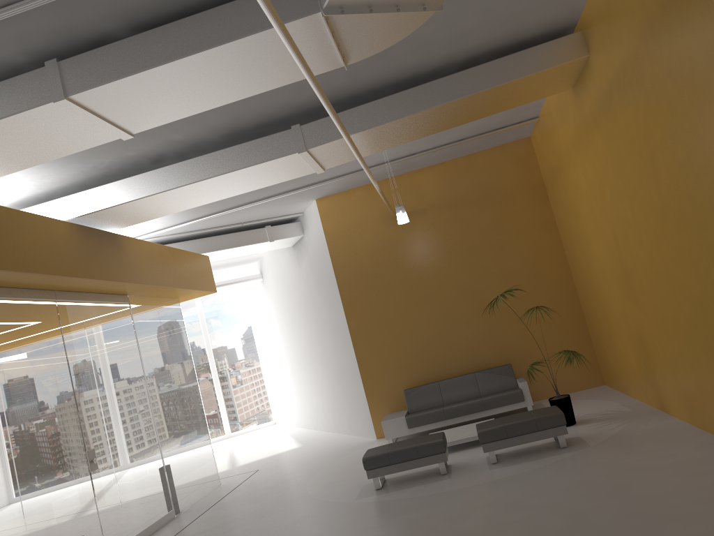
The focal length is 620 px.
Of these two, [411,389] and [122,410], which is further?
[411,389]

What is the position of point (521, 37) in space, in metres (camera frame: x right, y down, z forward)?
(1.80, -2.51, 6.74)

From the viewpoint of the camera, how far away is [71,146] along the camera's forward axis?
5601 millimetres

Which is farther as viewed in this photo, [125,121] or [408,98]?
[408,98]

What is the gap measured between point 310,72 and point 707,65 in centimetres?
279

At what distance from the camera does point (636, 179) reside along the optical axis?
6280mm

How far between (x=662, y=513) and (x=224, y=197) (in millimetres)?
6022

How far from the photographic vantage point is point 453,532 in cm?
525

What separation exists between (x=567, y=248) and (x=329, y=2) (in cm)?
737

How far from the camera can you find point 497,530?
5.05 metres

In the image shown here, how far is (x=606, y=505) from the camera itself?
4.95m

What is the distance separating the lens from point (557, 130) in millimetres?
8936

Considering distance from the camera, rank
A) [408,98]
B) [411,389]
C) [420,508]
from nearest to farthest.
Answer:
[420,508]
[408,98]
[411,389]

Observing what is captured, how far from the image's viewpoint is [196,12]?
15.6ft

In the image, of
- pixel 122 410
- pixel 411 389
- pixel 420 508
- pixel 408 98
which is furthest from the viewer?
pixel 411 389

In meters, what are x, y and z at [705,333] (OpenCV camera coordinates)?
(3.16, 0.59, 5.60)

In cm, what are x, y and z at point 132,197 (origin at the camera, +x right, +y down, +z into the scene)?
(-267, -84, 735)

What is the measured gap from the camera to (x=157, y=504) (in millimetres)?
8483

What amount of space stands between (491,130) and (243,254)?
572 cm

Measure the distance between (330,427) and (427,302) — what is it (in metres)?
4.12

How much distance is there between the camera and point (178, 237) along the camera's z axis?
460 inches

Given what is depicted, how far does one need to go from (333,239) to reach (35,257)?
5.73m

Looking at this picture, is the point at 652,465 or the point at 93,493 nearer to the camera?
the point at 652,465
